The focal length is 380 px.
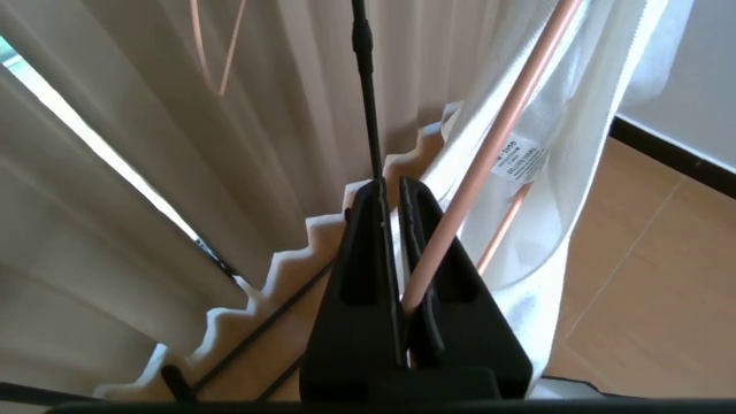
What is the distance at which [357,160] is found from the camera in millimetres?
1245

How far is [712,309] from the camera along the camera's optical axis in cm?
103.6

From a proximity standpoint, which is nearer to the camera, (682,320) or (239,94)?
(239,94)

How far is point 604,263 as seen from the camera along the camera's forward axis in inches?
45.19

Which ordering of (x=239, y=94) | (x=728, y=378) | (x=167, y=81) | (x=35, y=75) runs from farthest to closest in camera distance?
(x=728, y=378)
(x=239, y=94)
(x=167, y=81)
(x=35, y=75)

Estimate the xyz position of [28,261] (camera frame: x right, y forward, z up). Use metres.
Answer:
(-0.556, 0.609, -0.089)

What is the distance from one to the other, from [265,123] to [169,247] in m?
0.363

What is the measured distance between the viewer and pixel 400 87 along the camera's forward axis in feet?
3.708

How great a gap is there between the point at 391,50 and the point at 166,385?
3.760 feet

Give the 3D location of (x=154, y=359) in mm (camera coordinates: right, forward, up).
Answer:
(-607, 1068, -440)

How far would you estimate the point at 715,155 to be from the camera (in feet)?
3.842

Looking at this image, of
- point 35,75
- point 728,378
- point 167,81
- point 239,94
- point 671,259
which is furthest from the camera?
point 671,259

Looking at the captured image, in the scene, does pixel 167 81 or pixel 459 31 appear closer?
pixel 167 81

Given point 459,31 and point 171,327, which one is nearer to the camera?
point 171,327

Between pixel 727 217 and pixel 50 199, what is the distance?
1795 millimetres

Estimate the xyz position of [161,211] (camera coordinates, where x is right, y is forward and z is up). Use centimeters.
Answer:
(-41.9, 76.6, -0.6)

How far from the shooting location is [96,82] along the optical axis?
0.543m

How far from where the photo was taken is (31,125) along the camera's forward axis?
51.7 centimetres

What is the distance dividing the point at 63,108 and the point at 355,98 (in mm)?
667

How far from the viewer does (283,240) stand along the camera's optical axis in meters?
1.190

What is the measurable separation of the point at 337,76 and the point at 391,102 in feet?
0.851

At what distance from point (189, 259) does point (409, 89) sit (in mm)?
800

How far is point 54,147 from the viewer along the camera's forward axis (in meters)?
0.558
